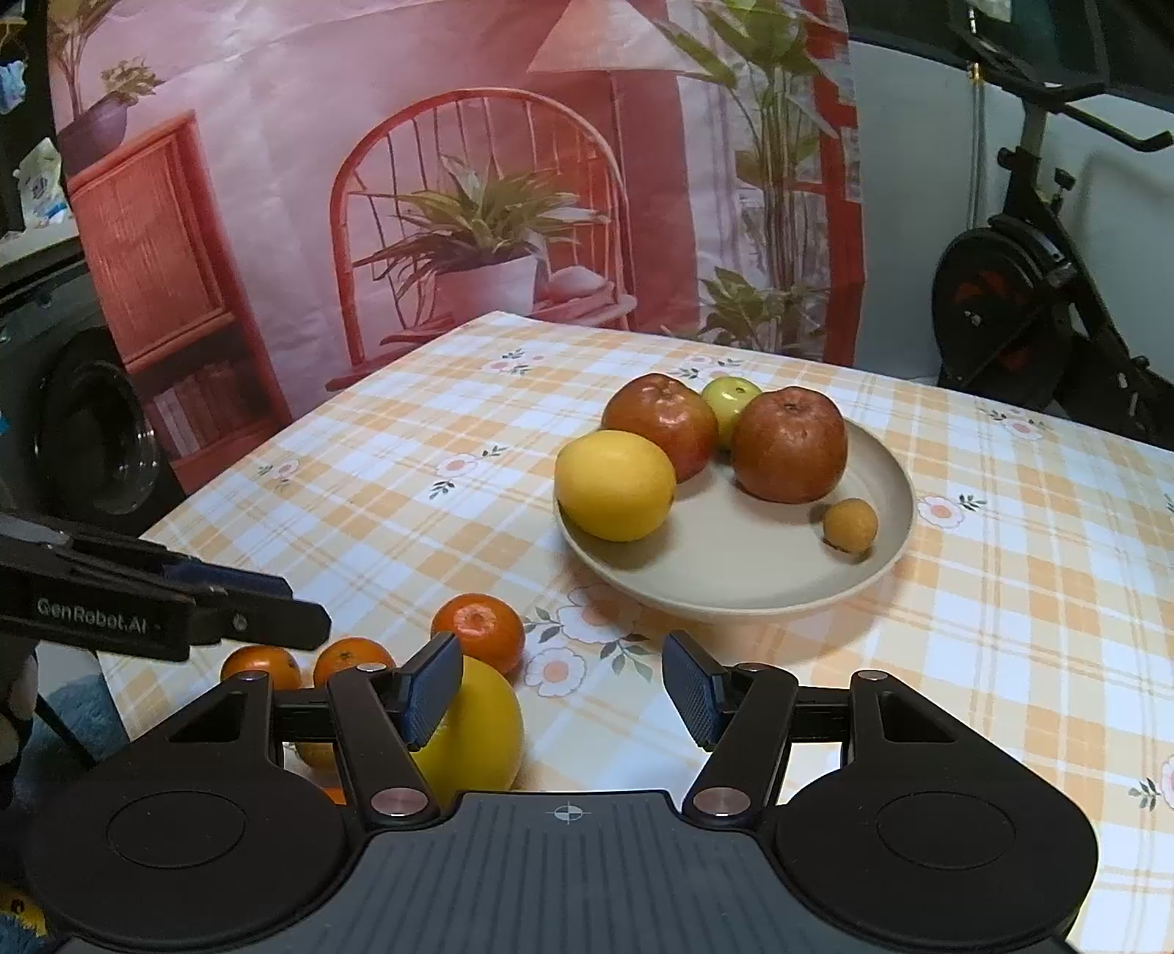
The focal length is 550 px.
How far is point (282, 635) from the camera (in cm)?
17.7
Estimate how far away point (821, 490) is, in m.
0.269
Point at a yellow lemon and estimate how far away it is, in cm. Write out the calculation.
Position in the image: (615, 485)
Opposite edges: (554, 474), (673, 498)
Size in the image = √((673 − 554)² + (498 − 474)²) = 121 px
Actual size ≈ 6.1 cm
Distance = focal length × actual size / size in the image = 550 × 6.1 / 121 = 27.7 cm
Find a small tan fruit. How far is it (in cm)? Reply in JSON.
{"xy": [850, 523], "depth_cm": 24.1}
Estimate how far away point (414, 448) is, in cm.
41.5
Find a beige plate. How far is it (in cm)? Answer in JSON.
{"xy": [881, 544], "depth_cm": 24.2}
